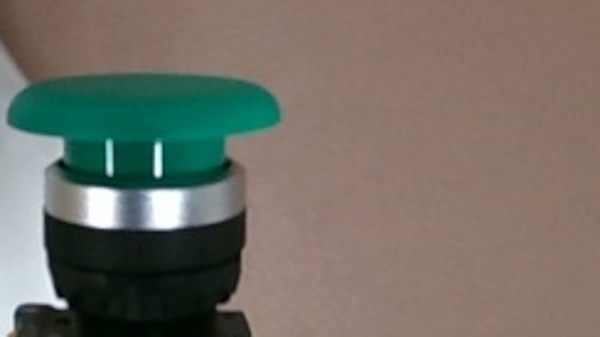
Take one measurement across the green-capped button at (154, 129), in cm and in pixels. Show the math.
Actual size ≈ 3.3 cm
Edge pixels: (18, 129), (261, 129)
Apparent size = 261 - 18 = 243 px
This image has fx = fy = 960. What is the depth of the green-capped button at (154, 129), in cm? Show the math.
Depth = focal length · actual size / apparent size = 960 · 3.3 / 243 = 13.0 cm
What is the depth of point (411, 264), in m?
0.38
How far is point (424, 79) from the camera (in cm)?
37.8
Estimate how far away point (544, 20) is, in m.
0.38
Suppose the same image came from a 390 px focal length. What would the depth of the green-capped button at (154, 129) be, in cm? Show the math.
Depth = focal length · actual size / apparent size = 390 · 3.3 / 243 = 5.3 cm
